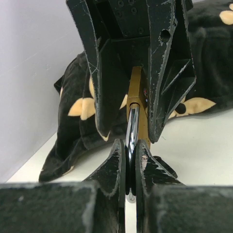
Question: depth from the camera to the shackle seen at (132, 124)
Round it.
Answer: About 6 inches.

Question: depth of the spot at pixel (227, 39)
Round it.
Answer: About 17 inches.

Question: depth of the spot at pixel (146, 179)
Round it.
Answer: About 3 inches.

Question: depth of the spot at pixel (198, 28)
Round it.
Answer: About 19 inches.

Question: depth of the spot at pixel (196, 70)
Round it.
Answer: About 19 inches.

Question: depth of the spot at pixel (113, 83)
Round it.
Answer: About 8 inches.

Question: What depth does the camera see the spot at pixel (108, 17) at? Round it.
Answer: Close to 7 inches.

